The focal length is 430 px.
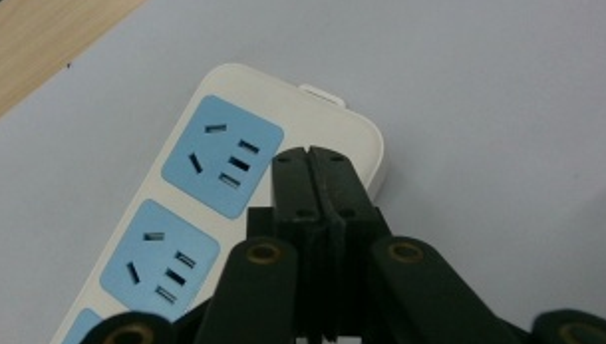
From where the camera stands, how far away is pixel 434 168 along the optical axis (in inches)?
6.25

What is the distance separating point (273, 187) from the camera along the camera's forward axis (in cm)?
9.4

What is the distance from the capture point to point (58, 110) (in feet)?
0.653

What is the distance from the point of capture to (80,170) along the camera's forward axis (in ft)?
0.620

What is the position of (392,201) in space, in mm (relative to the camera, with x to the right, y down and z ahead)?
(32, 11, 159)

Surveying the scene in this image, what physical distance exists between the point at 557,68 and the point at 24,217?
0.228m

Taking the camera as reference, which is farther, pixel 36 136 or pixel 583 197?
pixel 36 136

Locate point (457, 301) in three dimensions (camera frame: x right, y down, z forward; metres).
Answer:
(0.022, 0.018, 0.063)

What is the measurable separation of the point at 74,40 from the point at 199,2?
92 mm

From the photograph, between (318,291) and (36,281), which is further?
(36,281)

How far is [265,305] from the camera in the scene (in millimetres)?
61

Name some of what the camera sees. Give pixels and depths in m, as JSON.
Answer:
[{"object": "strip", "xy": [249, 144], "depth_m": 0.143}]

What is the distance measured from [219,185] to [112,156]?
75 mm

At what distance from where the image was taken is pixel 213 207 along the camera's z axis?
0.459ft

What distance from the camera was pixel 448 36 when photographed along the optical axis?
0.552 feet

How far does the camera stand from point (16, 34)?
24.6 cm

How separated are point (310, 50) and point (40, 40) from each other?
17.3 cm

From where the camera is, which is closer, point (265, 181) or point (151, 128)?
point (265, 181)
